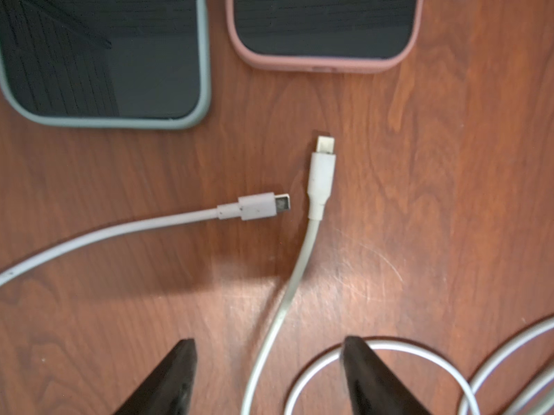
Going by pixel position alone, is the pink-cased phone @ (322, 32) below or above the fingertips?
above
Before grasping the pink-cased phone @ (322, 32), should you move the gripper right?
yep
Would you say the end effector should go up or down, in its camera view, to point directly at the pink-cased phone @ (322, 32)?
up
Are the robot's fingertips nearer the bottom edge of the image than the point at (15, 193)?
yep
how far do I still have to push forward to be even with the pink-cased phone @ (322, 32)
2.0 inches
